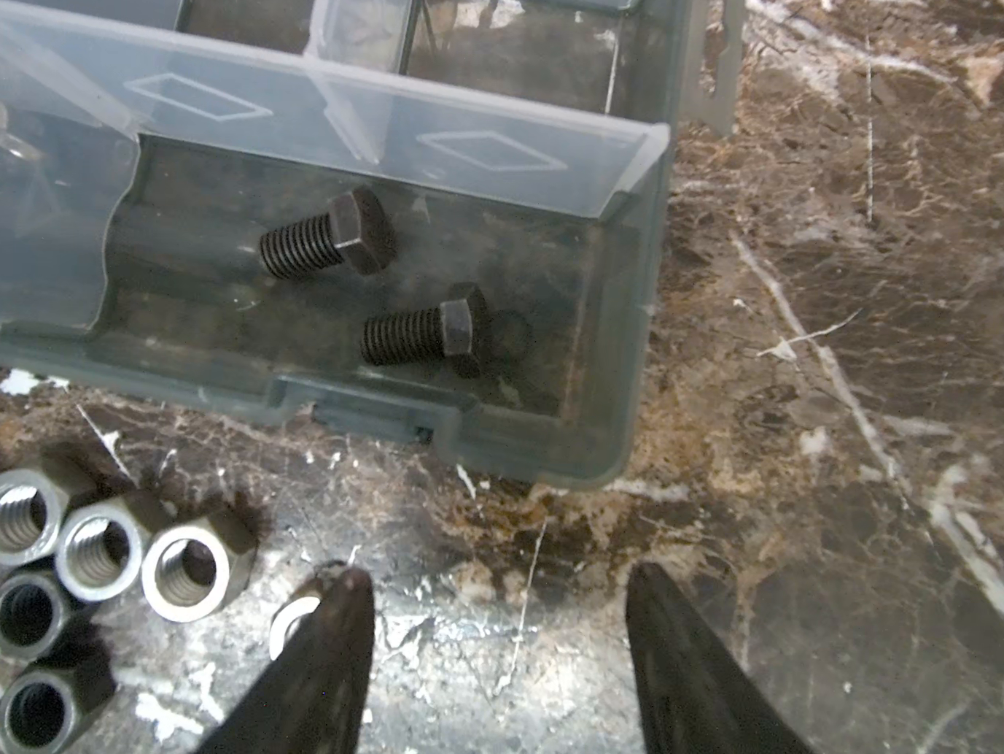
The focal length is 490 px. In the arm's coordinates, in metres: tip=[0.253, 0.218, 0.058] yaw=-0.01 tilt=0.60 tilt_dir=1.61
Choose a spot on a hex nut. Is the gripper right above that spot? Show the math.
Hex nut: pixel (106, 533)
Going straight down, the gripper lands at: (503, 521)
Offset right in the image ≈ -0.114 m
Offset up in the image ≈ -0.003 m
Image right, in the arm's axes = (cos(yaw), sin(yaw)) = (cos(-0.01), sin(-0.01)) = (1.000, -0.010)
Image up, in the arm's axes = (-sin(yaw), cos(yaw)) = (0.010, 1.000)
Move = offset right × image right + offset up × image up = -0.114 × (1.000, -0.010) + (-0.003) × (0.010, 1.000) = (-0.114, -0.002) m
Goal = tip + move = (0.253, 0.218) + (-0.114, -0.002) = (0.139, 0.216) m
Length of the move = √((-0.114)² + (-0.002)²) = 0.114 m
Lined up (within 0.02 m)? 0.114 ≥ 0.02, so no
